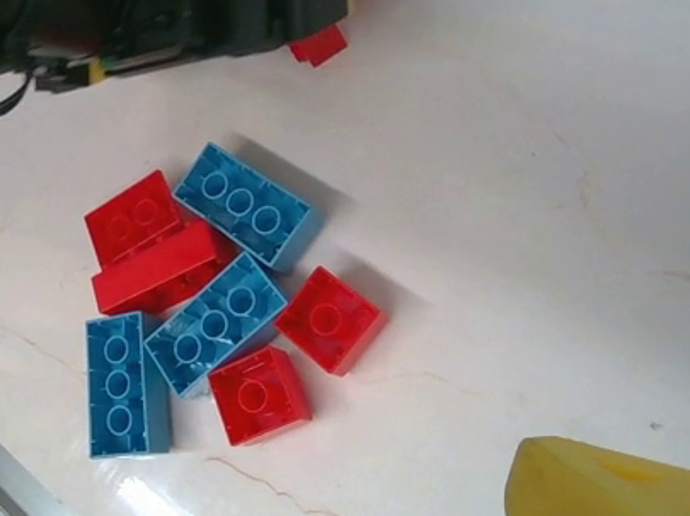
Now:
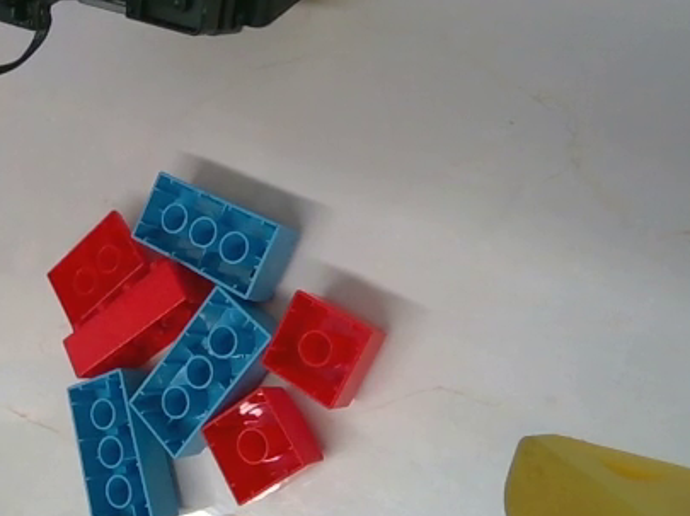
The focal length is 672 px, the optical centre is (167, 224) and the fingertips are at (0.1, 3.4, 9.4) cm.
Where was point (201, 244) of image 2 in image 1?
[236, 212]
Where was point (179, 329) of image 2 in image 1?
[202, 285]
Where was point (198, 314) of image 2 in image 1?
[222, 274]
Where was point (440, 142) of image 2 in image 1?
[466, 160]
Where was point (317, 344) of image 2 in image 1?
[327, 317]
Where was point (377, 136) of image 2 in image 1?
[411, 145]
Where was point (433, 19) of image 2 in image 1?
[479, 53]
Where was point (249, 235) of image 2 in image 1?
[282, 212]
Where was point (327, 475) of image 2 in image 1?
[313, 435]
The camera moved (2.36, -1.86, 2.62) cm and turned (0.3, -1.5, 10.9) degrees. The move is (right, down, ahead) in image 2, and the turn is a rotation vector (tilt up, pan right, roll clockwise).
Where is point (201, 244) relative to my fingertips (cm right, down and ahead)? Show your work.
In image 1: (236, 212)
Lens distortion: small
Corrected for the turn = (236, 212) rotated by (-0.3, 1.5, -10.9) degrees = (251, 201)
Disparity in x = 251 - 201 = 50 px
Pixels from centre = 251 - 167 = 84 px
Depth = (focal length × move right - pixels from centre × move ahead) / disparity = (672 × 2.36 - 84 × 2.62) / 50 = (1585.92 - 220.08) / 50 = 1365.84 / 50 = 27.3 cm
Right of the camera = (x - centre x) × depth / focal length = (201 - 167) × 27.3 / 672 = 1.4 cm
Down from the camera = (y - centre y) × depth / focal length = (244 - 224) × 27.3 / 672 = 0.8 cm
From the fingertips = (right, down, depth) - fingertips = (1.4, 0.8, 27.3) - (0.1, 3.4, 9.4) = (1.3, -2.6, 17.9) cm
If I closed now, would that point be between the fingertips? no
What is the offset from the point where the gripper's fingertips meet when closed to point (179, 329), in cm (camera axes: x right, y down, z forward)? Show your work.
In image 1: (202, 285)
Lens distortion: small
Corrected for the turn = (202, 285) rotated by (-0.3, 1.5, -10.9) degrees = (231, 279)
Disparity in x = 231 - 179 = 52 px
Pixels from centre = 231 - 167 = 64 px
Depth = (focal length × move right - pixels from centre × move ahead) / disparity = (672 × 2.36 - 64 × 2.62) / 52 = (1585.92 - 167.68) / 52 = 1418.24 / 52 = 27.3 cm
Right of the camera = (x - centre x) × depth / focal length = (179 - 167) × 27.3 / 672 = 0.5 cm
Down from the camera = (y - centre y) × depth / focal length = (329 - 224) × 27.3 / 672 = 4.3 cm
From the fingertips = (right, down, depth) - fingertips = (0.5, 4.3, 27.3) - (0.1, 3.4, 9.4) = (0.4, 0.9, 17.9) cm
If I closed now, would that point be between the fingertips? no
